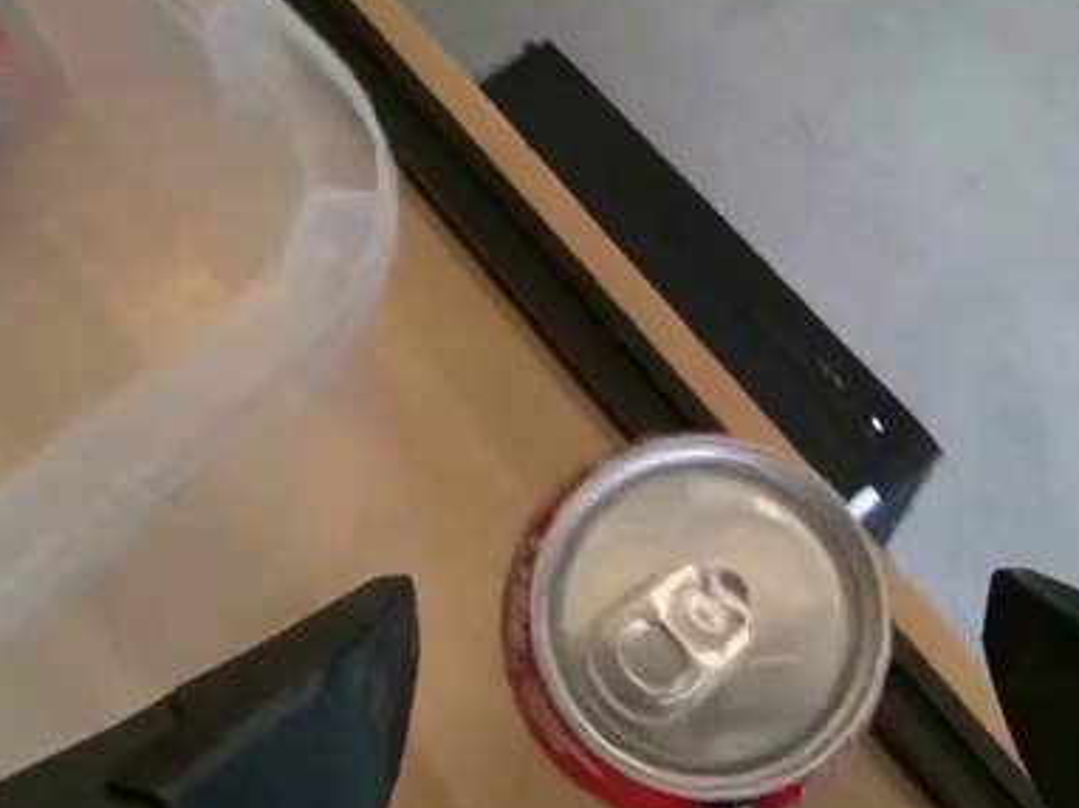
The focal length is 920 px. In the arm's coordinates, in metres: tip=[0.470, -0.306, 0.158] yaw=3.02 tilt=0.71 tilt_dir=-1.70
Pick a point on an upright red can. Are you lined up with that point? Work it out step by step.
Upright red can: at (699, 625)
Going straight down, the gripper lands at: (690, 672)
Offset right in the picture ≈ 0.001 m
Offset up in the picture ≈ 0.007 m
Picture right, in the arm's axes = (cos(yaw), sin(yaw)) = (cos(3.02), sin(3.02)) = (-0.993, 0.121)
Picture up, in the arm's axes = (-sin(yaw), cos(yaw)) = (-0.121, -0.993)
Move = offset right × picture right + offset up × picture up = 0.001 × (-0.993, 0.121) + 0.007 × (-0.121, -0.993) = (-0.002, -0.007) m
Goal = tip + move = (0.470, -0.306) + (-0.002, -0.007) = (0.468, -0.313) m
Distance to move = √((-0.002)² + (-0.007)²) = 0.007 m
Lined up (within 0.02 m)? 0.007 < 0.02, so yes
